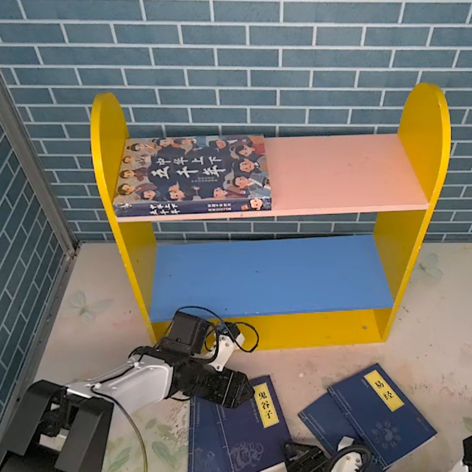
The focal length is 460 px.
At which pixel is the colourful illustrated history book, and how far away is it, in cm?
(189, 173), 73.6 cm
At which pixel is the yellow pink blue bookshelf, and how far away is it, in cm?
(325, 265), 102.8 cm
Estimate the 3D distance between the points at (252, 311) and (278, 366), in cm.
15.5
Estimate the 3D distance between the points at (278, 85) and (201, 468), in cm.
77.0
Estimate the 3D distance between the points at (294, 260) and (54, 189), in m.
0.62
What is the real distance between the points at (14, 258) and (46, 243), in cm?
15.8
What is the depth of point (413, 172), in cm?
79.5
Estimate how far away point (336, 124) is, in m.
1.01
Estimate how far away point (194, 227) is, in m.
1.26
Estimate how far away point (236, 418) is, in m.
0.91
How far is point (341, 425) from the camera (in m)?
0.91
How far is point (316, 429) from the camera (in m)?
0.91
